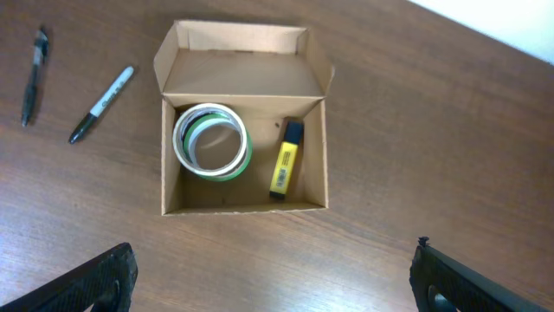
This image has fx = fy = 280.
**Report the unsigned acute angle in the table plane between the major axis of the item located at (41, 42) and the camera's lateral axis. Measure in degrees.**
81

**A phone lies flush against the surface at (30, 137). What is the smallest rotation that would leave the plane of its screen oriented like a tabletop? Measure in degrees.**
0

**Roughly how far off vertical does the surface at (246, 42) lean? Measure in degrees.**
46

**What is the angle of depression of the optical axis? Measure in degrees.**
81

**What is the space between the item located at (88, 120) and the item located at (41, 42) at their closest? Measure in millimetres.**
59

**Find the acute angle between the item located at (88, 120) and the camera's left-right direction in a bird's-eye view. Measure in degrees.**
55

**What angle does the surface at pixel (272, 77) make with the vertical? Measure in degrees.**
46

